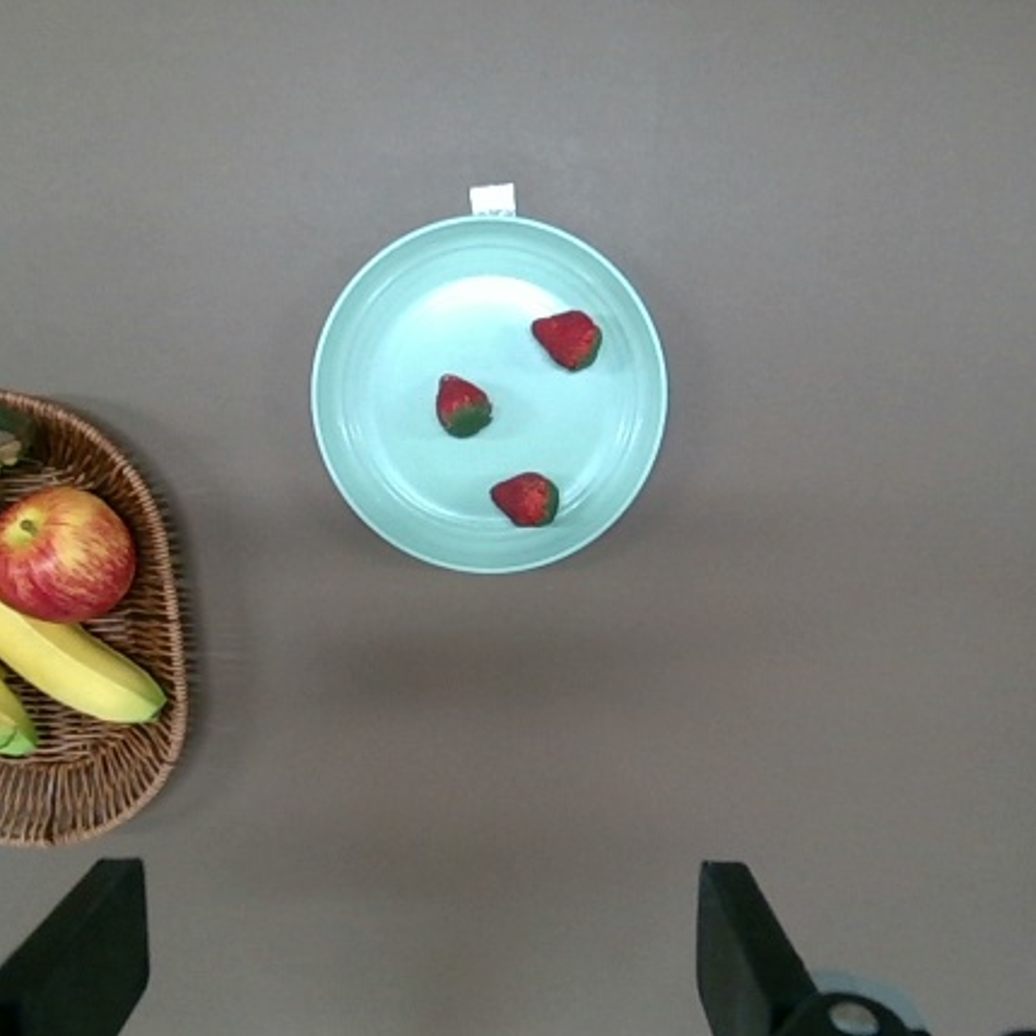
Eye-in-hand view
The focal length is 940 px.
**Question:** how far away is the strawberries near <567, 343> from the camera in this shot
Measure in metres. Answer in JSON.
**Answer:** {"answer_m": 0.508}

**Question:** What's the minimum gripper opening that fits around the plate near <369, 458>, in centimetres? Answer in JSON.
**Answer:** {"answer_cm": 19.9}

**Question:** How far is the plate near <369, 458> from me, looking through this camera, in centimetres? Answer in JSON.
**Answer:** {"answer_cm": 54.1}

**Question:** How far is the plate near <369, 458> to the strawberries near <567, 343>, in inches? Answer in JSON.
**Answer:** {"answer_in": 5.2}

